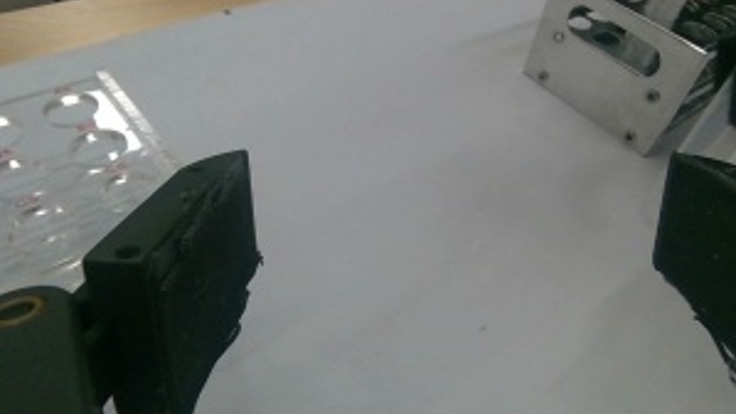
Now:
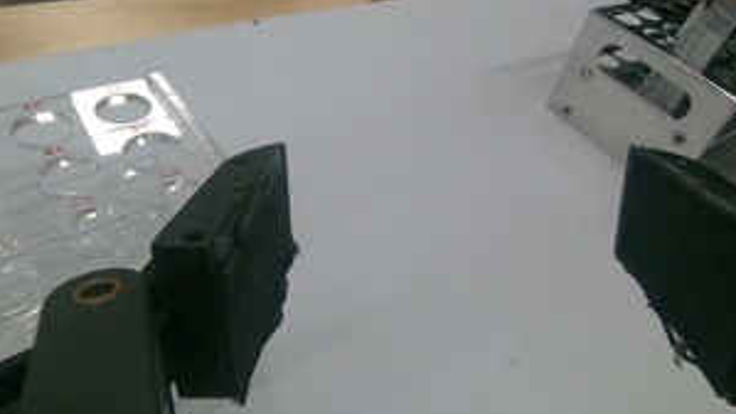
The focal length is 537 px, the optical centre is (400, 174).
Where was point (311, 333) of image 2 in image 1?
[280, 314]
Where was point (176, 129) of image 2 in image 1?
[123, 125]
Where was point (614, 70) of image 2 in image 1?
[587, 31]
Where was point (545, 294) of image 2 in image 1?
[516, 261]
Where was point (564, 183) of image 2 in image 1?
[540, 150]
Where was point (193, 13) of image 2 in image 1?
[168, 8]
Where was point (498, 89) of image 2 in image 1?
[474, 60]
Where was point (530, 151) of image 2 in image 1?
[505, 120]
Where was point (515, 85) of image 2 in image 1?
[492, 54]
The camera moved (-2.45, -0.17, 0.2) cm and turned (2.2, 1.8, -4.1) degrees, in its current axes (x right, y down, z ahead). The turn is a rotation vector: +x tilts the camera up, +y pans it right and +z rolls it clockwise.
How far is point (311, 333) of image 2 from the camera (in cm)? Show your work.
In image 1: (280, 314)
Lens distortion: small
With the camera's turn undone = (280, 314) rotated by (-2.2, -1.8, 4.1) degrees = (250, 328)
Shift in x = 250 − 311 = -61 px
Pixels from centre = 250 − 400 = -150 px
Depth = (focal length × move right − pixels from centre × move ahead) / shift = (537 × (-2.45) − (-150) × 0.2) / (-61) = (-1315.65 − (-30)) / (-61) = -1285.65 / (-61) = 21.1 cm
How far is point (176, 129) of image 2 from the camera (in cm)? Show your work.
In image 1: (123, 125)
Lens distortion: small
With the camera's turn undone = (123, 125) rotated by (-2.2, -1.8, 4.1) degrees = (106, 125)
Shift in x = 106 − 176 = -70 px
Pixels from centre = 106 − 400 = -294 px
Depth = (focal length × move right − pixels from centre × move ahead) / shift = (537 × (-2.45) − (-294) × 0.2) / (-70) = (-1315.65 − (-58.8)) / (-70) = -1256.85 / (-70) = 18.0 cm
